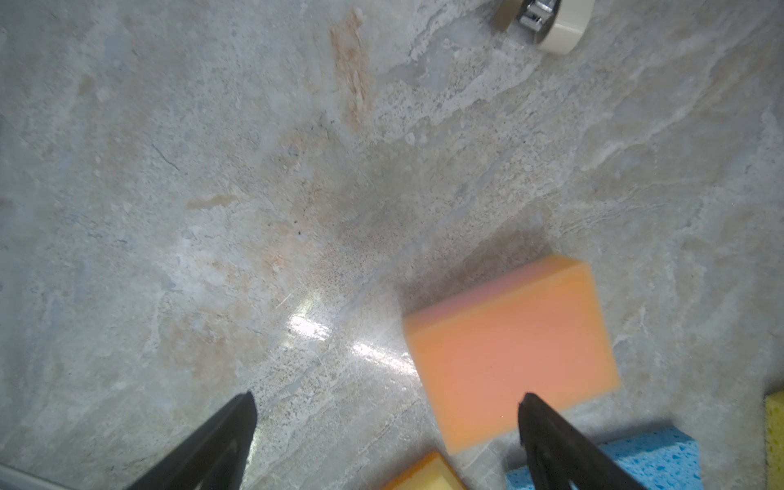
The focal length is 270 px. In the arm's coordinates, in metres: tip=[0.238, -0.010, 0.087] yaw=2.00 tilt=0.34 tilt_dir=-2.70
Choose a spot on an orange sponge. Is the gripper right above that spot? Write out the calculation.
Orange sponge: pixel (513, 337)
Where the gripper would land: (383, 321)
Offset right in the image: about 0.068 m
Offset up in the image: about 0.002 m
Image right, in the arm's axes = (cos(yaw), sin(yaw)) = (cos(2.00), sin(2.00)) = (-0.416, 0.909)
Image up, in the arm's axes = (-sin(yaw), cos(yaw)) = (-0.909, -0.416)
Move = offset right * image right + offset up * image up = 0.068 * (-0.416, 0.909) + 0.002 * (-0.909, -0.416) = (-0.030, 0.061) m
New position = tip + move = (0.238, -0.010) + (-0.030, 0.061) = (0.208, 0.051) m
Length of the move = sqrt((-0.030)^2 + 0.061^2) = 0.068 m
Lined up (within 0.02 m)? 0.068 >= 0.02, so no
